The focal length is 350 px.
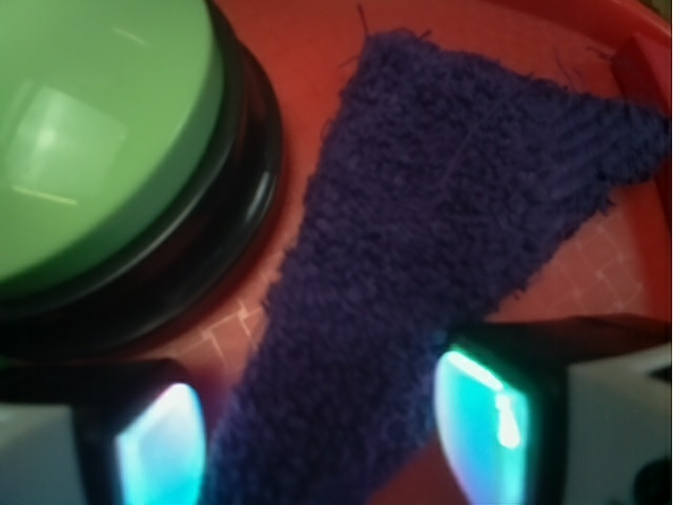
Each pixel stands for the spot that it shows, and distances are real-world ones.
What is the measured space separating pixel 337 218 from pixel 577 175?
0.05 meters

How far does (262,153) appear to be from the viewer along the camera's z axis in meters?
0.07

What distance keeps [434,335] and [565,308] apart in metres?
0.03

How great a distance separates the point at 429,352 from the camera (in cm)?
6.5

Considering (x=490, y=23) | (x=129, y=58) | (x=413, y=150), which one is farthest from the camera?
(x=490, y=23)

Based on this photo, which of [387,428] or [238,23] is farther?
[238,23]

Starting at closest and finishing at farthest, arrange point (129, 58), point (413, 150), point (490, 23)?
point (129, 58) → point (413, 150) → point (490, 23)

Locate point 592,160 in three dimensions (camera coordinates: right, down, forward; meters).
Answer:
(0.061, -0.022, 0.072)

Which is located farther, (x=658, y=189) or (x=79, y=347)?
(x=658, y=189)

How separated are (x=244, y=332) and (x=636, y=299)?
0.294 feet

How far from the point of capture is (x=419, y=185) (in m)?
0.07

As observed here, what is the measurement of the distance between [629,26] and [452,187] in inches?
3.70

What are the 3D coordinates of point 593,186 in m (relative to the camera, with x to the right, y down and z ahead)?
(0.060, -0.016, 0.072)

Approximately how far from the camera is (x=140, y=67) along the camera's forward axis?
0.172ft

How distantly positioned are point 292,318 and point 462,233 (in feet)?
0.12

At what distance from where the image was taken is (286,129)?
0.270 ft

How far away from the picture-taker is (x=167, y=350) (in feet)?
0.22

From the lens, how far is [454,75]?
7.7 centimetres

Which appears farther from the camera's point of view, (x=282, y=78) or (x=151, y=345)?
(x=282, y=78)

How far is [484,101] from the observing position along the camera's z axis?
76mm

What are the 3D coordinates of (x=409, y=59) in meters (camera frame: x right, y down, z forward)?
(0.021, -0.045, 0.077)

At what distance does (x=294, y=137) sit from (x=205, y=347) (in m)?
0.05

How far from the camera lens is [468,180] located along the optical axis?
7.1cm
